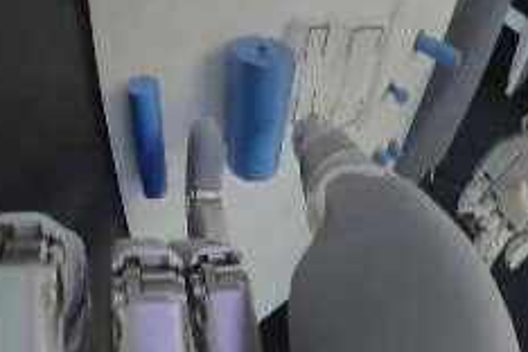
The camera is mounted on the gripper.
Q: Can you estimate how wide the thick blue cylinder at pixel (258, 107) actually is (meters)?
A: 0.034
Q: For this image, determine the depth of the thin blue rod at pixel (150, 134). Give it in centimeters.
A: 12.3
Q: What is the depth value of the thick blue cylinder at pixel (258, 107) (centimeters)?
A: 14.1
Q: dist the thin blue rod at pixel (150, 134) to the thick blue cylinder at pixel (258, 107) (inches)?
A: 2.0
